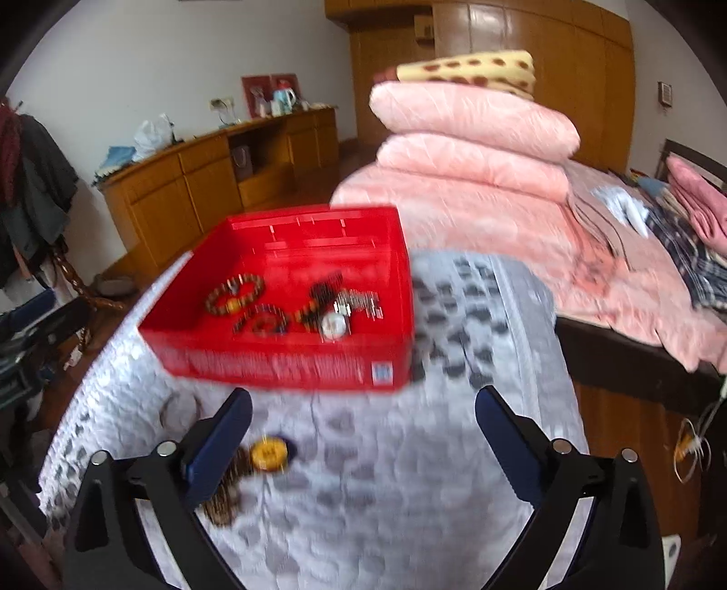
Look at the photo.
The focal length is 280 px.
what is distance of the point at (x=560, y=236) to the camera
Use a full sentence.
The distance from the camera to the point at (x=560, y=236) is 54.6 cm.
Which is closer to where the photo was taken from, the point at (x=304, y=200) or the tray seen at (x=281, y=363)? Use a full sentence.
Of the point at (x=304, y=200) and the tray seen at (x=281, y=363), the shallower in depth is the tray seen at (x=281, y=363).
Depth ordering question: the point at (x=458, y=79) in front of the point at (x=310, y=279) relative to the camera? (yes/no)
No
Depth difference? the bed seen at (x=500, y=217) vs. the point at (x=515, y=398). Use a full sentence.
The difference in camera distance, the bed seen at (x=500, y=217) minus the point at (x=515, y=398), is 40.2 cm.
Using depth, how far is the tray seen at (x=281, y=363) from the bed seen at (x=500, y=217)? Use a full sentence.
The direct distance between the tray seen at (x=281, y=363) and the bed seen at (x=500, y=217) works out to 63.0 cm.
